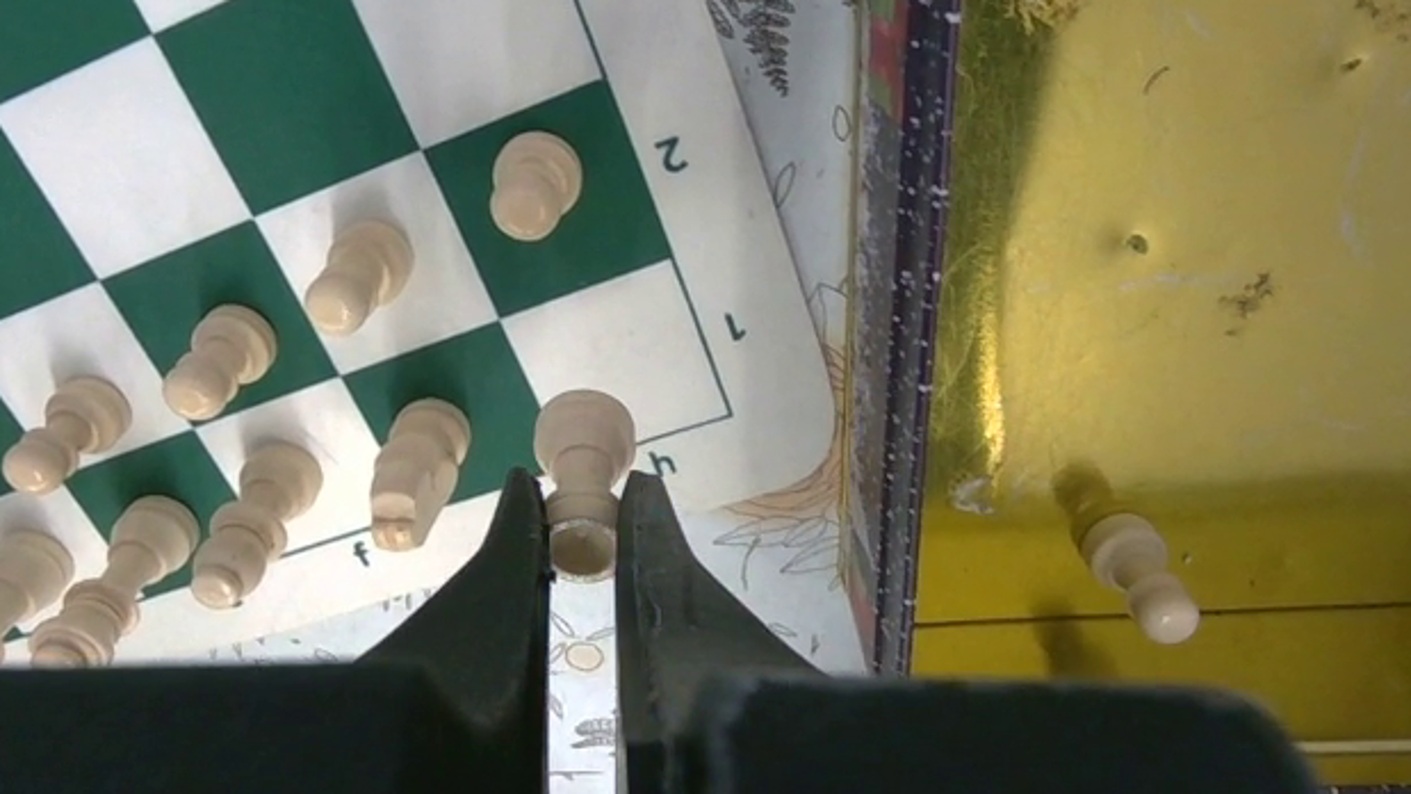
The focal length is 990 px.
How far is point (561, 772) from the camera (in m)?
0.062
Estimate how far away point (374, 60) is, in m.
0.178
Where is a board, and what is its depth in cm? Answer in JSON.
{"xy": [49, 53], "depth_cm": 18.0}
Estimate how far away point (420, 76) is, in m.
0.179
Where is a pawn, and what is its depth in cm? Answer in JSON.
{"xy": [90, 416], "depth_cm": 20.5}
